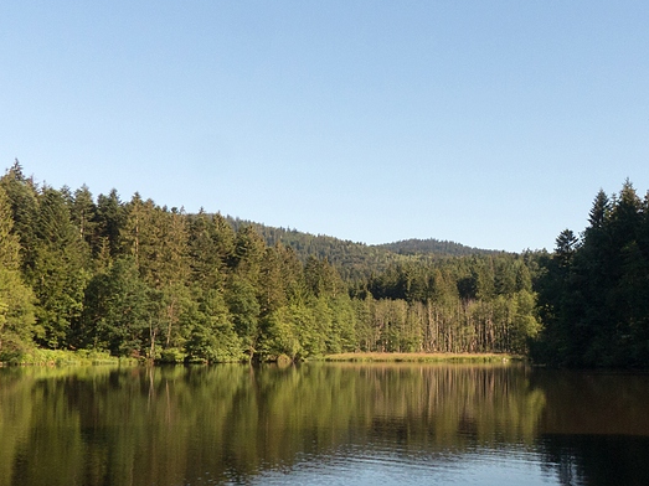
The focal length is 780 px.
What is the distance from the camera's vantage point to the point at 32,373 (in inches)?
3137

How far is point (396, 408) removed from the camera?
51675 mm

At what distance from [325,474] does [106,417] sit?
19349 millimetres

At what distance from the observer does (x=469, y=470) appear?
27306mm

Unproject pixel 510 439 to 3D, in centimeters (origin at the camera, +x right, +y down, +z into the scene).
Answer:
(837, 884, 3430)

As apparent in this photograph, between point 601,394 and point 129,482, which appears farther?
point 601,394

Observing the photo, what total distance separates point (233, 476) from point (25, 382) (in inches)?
1829

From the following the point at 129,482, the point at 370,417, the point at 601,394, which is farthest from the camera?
the point at 601,394

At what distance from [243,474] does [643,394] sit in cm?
3610

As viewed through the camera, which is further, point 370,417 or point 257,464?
point 370,417

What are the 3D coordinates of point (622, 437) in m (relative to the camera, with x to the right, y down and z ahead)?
(12.96, 8.50, 32.62)

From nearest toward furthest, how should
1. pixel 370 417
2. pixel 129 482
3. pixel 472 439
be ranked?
pixel 129 482 < pixel 472 439 < pixel 370 417

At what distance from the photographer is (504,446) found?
3226 cm

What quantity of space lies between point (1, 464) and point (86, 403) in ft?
71.6

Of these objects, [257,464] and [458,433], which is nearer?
[257,464]

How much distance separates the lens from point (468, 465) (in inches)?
1115

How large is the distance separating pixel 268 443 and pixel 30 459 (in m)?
9.06

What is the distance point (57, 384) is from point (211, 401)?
17.8 metres

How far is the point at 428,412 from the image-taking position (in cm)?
4928

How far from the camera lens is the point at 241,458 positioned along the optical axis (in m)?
30.1

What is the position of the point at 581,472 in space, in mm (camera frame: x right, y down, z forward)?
(8641, 7770, 25406)

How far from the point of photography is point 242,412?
4649cm

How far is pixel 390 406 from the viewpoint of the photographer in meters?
53.5
